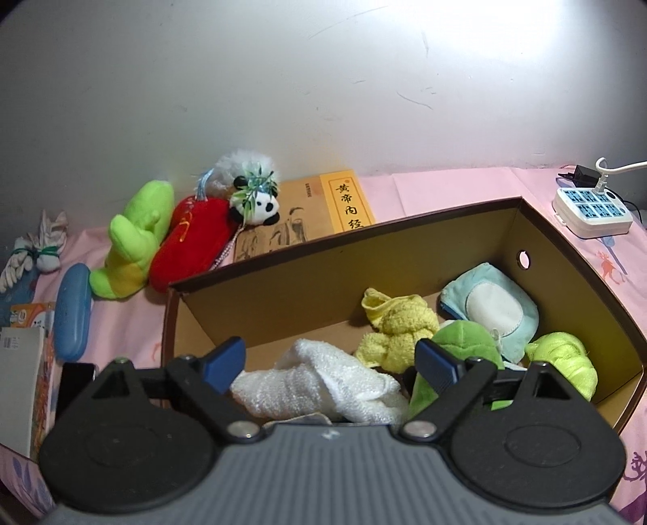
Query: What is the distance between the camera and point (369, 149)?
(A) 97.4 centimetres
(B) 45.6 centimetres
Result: B
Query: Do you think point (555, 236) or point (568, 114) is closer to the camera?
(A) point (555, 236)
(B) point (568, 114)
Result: A
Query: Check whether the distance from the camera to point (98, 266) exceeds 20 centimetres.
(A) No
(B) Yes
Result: B
